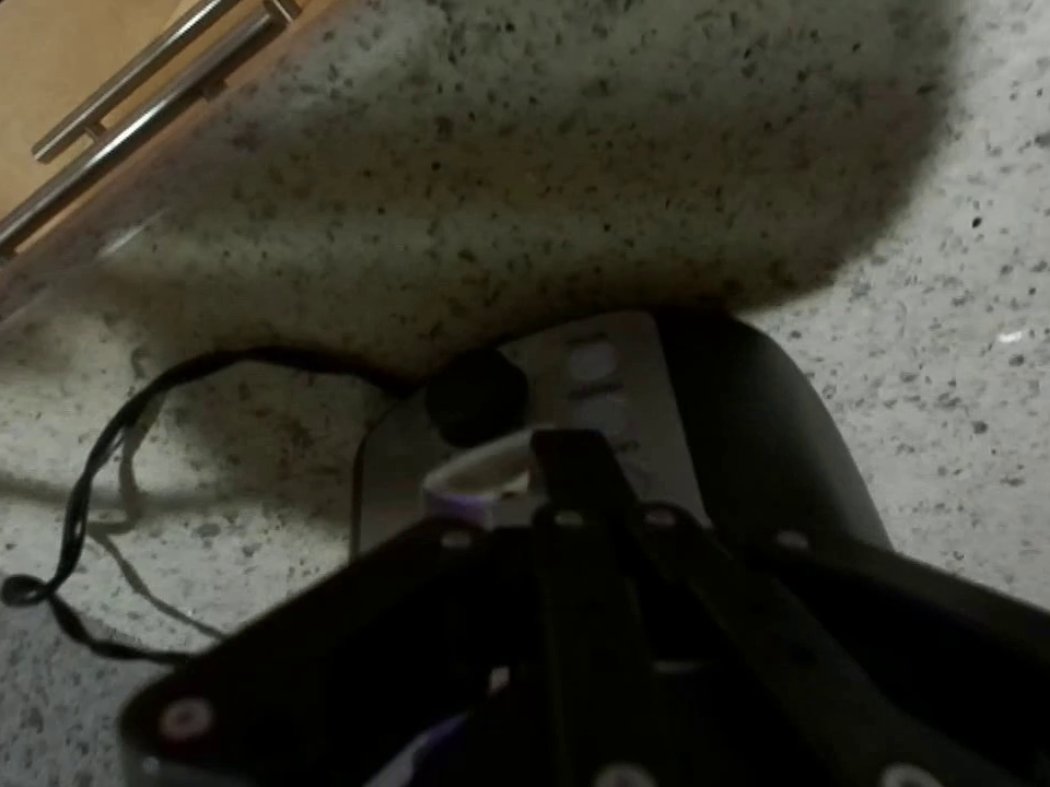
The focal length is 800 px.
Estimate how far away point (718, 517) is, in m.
0.180
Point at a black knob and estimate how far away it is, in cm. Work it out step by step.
Pixel: (478, 397)
Opposite edges: (429, 417), (525, 375)
Size in the image = sqrt((525 - 429)^2 + (417 - 375)^2) = 105 px
Real size: about 2.9 cm
Distance = focal length * real size / size in the image = 800 * 2.9 / 105 = 22.1 cm
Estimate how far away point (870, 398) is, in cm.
27.9
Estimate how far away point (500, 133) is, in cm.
21.4
